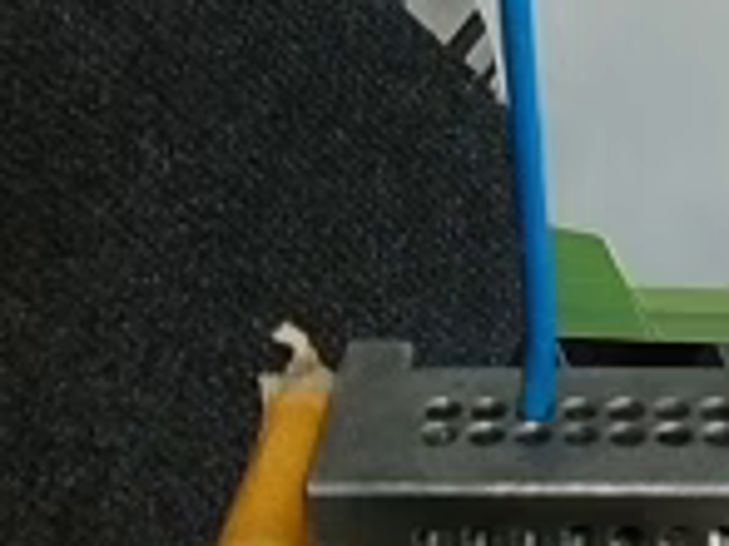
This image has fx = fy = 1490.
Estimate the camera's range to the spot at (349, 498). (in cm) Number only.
11.2
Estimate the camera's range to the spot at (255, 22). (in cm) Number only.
41.5
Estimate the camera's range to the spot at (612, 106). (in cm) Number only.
41.9
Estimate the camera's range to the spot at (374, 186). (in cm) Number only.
42.7
